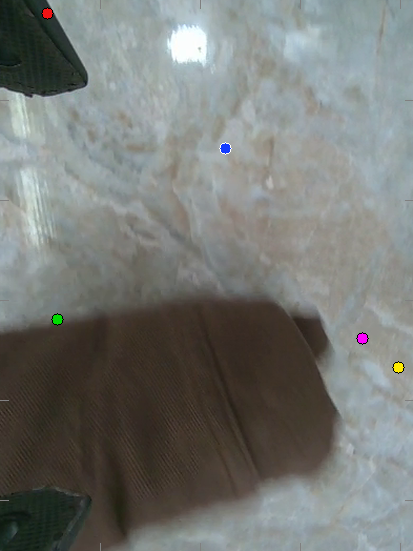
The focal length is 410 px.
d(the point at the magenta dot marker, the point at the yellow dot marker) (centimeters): 4.1
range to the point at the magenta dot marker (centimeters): 31.6
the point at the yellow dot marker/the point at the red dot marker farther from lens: point at the yellow dot marker
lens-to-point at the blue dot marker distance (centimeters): 28.1
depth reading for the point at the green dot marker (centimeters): 30.6
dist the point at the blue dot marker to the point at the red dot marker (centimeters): 21.5
